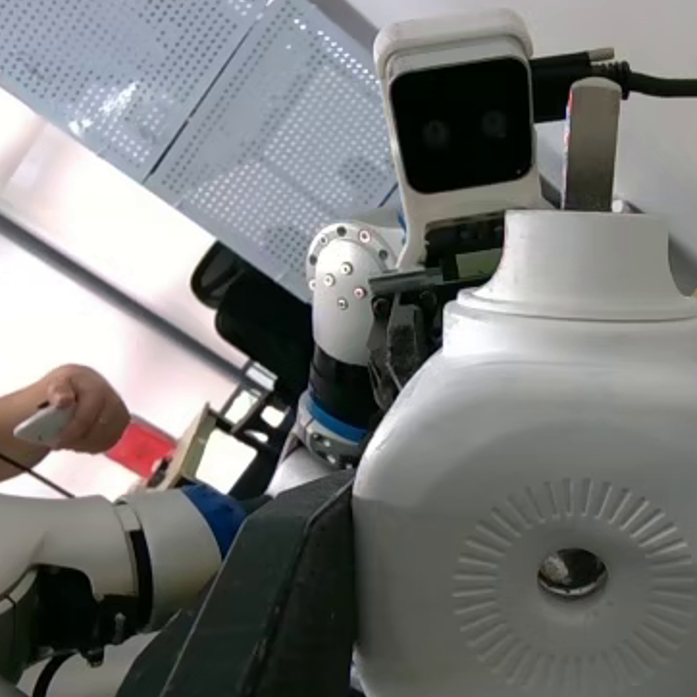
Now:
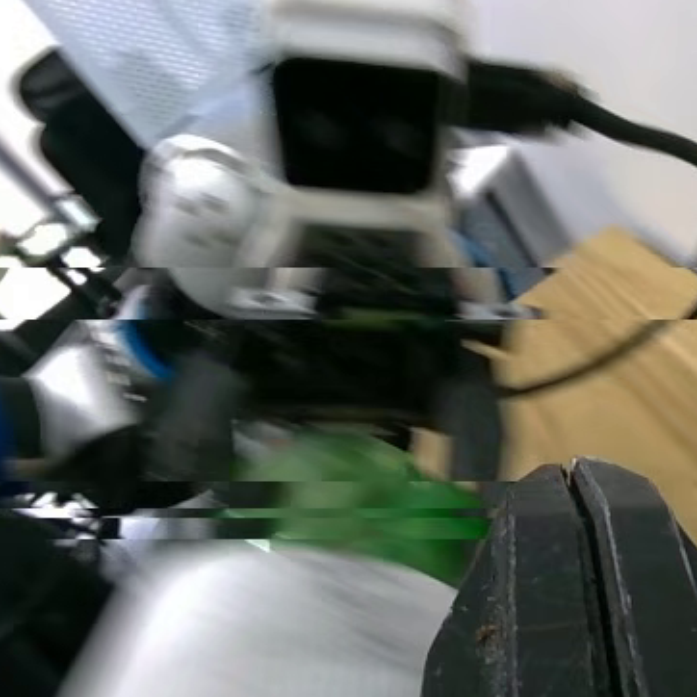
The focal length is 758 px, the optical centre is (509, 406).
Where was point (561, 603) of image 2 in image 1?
on the gripper
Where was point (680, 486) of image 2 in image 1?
out of view
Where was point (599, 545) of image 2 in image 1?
on the gripper
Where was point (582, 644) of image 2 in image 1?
on the gripper
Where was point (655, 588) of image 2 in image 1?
on the gripper
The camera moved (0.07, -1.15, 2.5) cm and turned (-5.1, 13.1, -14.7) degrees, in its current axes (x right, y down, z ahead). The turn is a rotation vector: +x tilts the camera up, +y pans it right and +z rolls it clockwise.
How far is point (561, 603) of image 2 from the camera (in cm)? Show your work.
In image 1: it moves with the camera, so can't triangulate
Depth ≈ 6.8 cm
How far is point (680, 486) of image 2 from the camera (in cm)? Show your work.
In image 1: out of view, so can't triangulate
Depth ≈ 48.6 cm
